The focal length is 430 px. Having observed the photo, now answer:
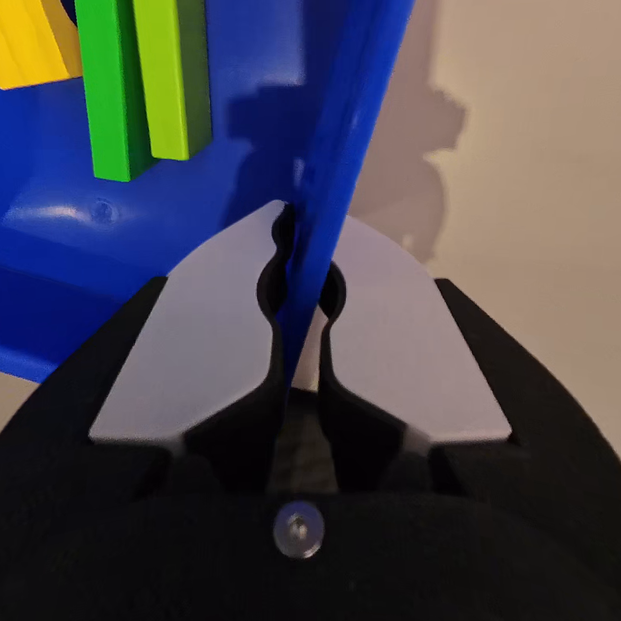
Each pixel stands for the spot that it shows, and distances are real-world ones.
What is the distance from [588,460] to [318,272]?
0.197 ft

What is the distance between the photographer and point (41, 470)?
0.212ft

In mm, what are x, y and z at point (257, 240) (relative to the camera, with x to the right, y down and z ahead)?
(-14, -19, 107)

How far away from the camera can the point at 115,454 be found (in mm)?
67

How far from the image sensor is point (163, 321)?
8.6 cm

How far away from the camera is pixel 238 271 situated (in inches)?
3.85

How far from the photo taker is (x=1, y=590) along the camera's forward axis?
0.052 meters

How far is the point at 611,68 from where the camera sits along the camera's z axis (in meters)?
0.142

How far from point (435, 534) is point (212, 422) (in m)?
0.034

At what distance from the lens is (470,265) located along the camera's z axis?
7.81 inches

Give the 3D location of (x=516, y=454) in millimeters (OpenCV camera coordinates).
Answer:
(30, 20, 68)

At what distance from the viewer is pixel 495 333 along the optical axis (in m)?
0.085

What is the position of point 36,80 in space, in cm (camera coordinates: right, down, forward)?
(-10.2, -8.6, 14.3)

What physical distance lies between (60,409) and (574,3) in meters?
0.189

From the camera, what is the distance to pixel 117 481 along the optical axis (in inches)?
2.51

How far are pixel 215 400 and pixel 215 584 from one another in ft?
0.085
